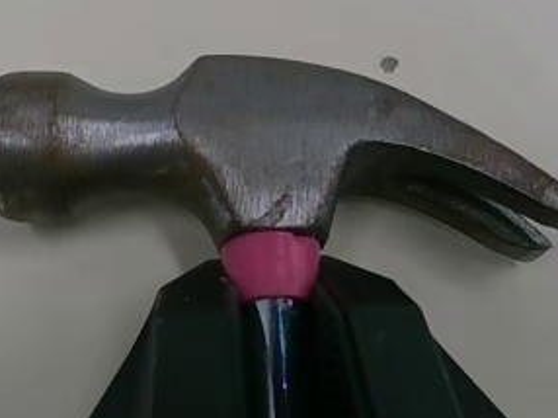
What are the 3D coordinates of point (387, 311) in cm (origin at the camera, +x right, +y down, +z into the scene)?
(1.1, 1.1, 8.1)

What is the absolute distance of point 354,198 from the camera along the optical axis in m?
0.11

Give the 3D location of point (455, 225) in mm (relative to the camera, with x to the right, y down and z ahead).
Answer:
(24, 2, 108)

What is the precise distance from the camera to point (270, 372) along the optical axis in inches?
3.36

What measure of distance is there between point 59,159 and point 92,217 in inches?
0.61

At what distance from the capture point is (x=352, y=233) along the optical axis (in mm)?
113

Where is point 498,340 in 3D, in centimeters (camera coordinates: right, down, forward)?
(3.0, 1.8, 10.7)

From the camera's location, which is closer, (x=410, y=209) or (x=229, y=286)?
(x=229, y=286)

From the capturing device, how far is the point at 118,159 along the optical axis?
95mm

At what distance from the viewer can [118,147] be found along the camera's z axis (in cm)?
9.5

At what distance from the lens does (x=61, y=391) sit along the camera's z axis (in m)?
0.10

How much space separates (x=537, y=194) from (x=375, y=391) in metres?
0.04

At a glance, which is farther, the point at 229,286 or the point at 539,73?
the point at 539,73

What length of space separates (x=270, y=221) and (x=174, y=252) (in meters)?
0.02

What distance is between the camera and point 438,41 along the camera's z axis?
0.13 metres

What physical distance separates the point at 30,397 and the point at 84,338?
10 mm

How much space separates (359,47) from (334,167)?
0.04 metres

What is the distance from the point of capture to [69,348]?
0.10 meters

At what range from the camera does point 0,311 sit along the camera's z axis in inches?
4.00

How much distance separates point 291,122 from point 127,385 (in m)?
0.04
